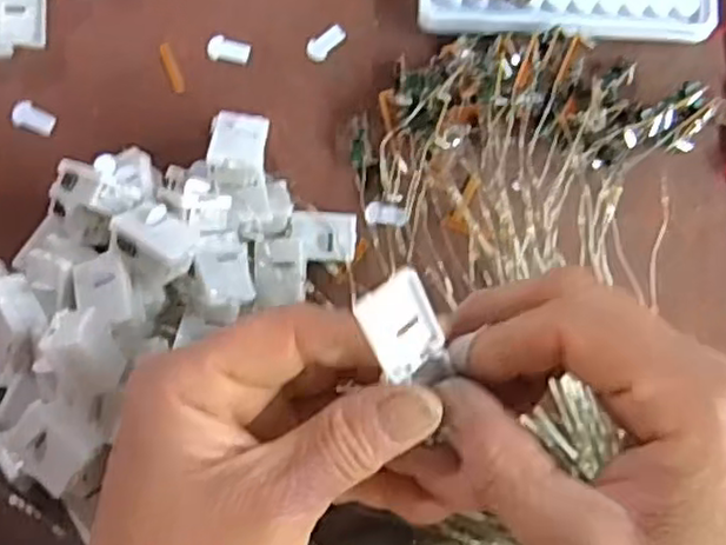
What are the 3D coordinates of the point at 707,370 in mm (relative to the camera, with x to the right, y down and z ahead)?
(87, 25, 194)

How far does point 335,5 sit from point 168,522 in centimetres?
23.2

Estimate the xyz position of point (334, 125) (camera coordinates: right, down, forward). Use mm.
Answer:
(-12, -64, 339)

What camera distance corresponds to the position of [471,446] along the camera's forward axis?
0.705 ft

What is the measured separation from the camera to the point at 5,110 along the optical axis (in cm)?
33.9

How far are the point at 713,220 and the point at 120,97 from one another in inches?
10.43

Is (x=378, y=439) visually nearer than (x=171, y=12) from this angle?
Yes

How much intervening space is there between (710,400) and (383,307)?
0.085m

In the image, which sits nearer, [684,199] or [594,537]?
[594,537]

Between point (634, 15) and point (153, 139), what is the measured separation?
216mm

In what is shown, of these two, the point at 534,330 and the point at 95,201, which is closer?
the point at 534,330

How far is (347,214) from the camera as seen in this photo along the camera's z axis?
326mm

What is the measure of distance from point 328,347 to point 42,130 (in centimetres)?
18.9

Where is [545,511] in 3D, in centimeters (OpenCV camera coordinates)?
(4.7, 6.1, 20.1)

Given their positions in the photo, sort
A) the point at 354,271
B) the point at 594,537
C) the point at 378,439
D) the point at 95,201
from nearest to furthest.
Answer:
the point at 594,537
the point at 378,439
the point at 95,201
the point at 354,271

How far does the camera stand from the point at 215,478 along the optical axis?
0.692 feet

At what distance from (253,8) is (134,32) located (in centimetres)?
5.2

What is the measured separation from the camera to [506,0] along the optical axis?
328 mm

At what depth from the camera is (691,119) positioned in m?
0.326

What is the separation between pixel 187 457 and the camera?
0.214 m

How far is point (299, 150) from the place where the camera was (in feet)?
1.104

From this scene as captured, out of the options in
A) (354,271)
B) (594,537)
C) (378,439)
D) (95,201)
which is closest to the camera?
(594,537)

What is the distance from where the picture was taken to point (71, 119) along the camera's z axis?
33.8cm
